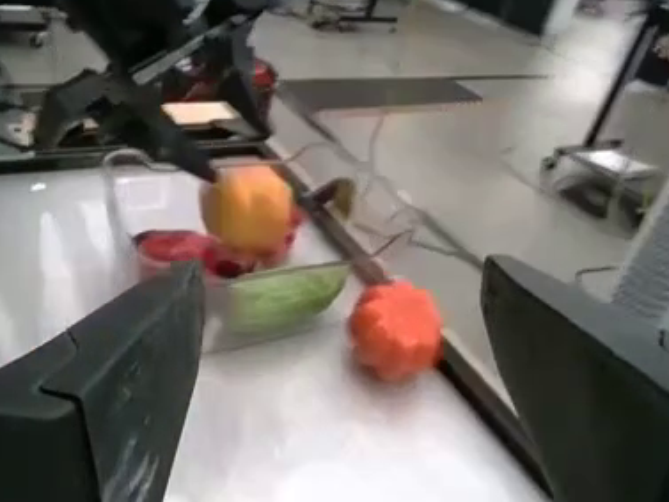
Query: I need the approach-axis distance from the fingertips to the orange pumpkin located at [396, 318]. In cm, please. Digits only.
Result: 30.2
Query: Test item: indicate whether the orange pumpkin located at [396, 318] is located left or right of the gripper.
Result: right
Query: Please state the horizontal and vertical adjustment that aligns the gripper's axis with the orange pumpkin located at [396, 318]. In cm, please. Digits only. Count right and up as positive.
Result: 7.5, -20.7
